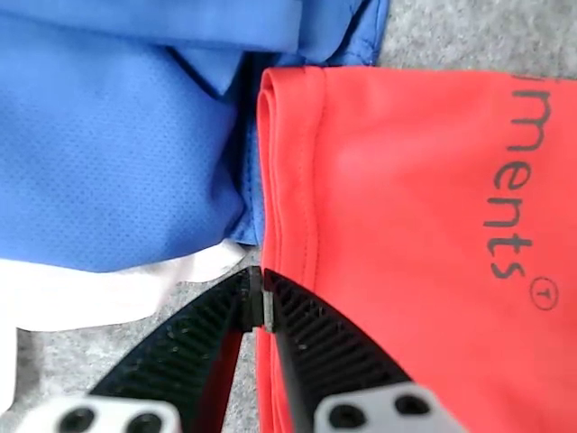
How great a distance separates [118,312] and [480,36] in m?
0.149

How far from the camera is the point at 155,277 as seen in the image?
120 mm

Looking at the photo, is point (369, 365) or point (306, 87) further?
point (306, 87)

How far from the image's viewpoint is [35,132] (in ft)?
0.329

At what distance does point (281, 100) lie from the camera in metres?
0.116

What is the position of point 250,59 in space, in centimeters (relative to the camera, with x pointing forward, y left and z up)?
(12.5, 0.9, 4.6)

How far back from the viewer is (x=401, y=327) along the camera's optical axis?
141 millimetres

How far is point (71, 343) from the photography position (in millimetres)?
164

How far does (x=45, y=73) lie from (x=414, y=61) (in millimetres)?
115

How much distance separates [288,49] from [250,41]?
0.44 inches

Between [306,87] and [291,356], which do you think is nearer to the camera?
[291,356]

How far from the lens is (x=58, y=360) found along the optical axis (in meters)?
0.166

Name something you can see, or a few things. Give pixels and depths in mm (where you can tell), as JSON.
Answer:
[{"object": "blue shirt", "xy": [108, 135], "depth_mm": 103}, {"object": "red shirt", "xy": [407, 226]}]

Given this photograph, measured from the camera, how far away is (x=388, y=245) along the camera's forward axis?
0.138 metres

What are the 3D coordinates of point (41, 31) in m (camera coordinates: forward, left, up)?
(0.097, 0.056, 0.042)

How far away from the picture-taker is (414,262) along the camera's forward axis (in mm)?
139

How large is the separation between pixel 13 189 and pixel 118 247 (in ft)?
0.093

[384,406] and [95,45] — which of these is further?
[95,45]
